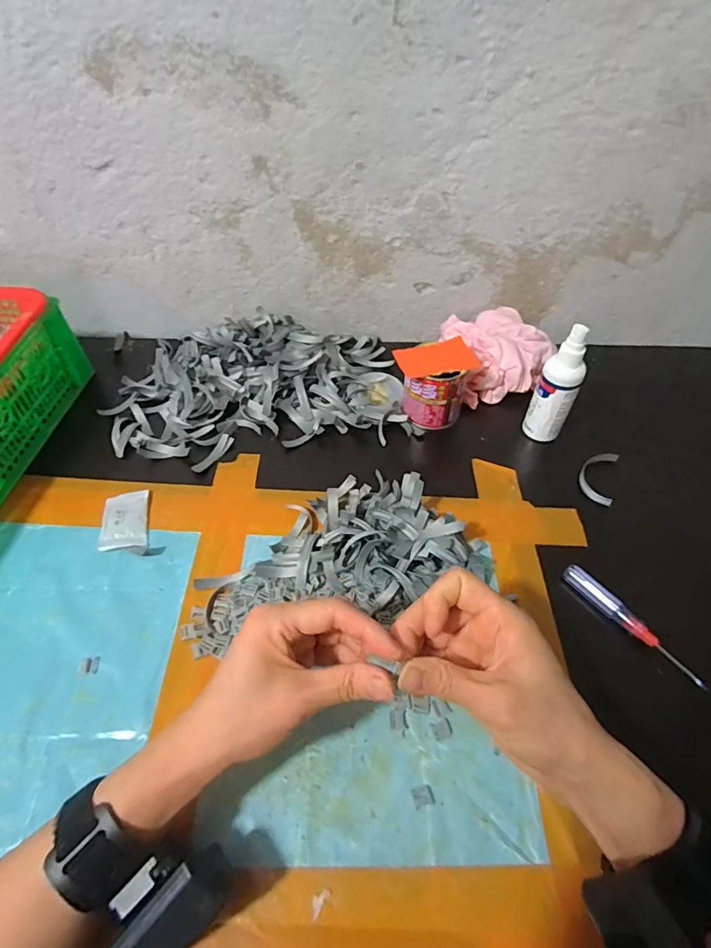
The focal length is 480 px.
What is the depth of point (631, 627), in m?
0.378
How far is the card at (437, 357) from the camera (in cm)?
49.9
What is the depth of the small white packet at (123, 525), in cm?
44.5
